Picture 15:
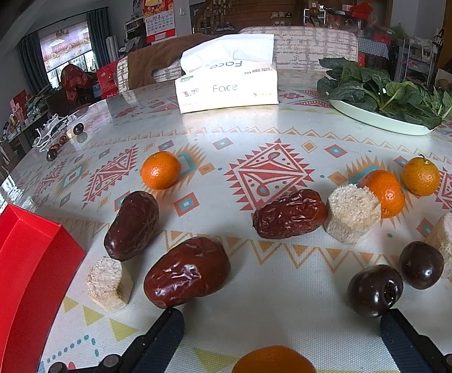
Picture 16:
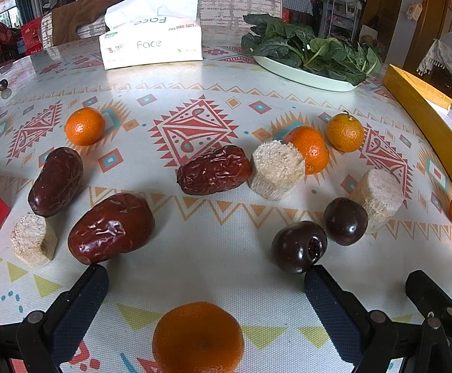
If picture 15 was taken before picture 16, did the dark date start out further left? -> No.
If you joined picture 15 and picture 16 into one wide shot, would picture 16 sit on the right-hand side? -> Yes.
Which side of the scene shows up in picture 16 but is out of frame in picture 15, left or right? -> Right.
